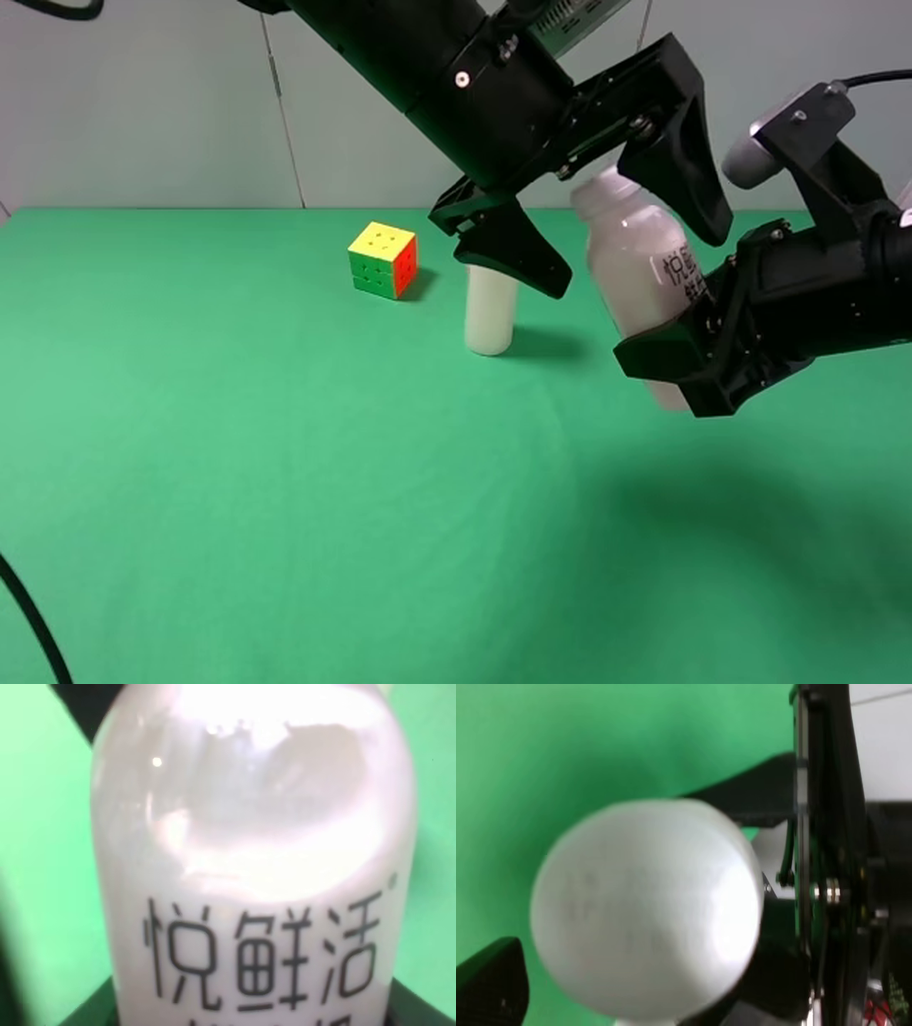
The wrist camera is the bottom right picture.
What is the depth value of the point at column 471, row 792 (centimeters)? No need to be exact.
26 cm.
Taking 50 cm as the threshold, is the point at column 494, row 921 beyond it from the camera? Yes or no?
No.
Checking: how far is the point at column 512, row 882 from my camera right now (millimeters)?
279 mm.
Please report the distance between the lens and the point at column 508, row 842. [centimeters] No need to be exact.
27 cm.
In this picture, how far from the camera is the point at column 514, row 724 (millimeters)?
268 mm.
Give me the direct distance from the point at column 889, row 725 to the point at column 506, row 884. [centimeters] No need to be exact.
43 cm.
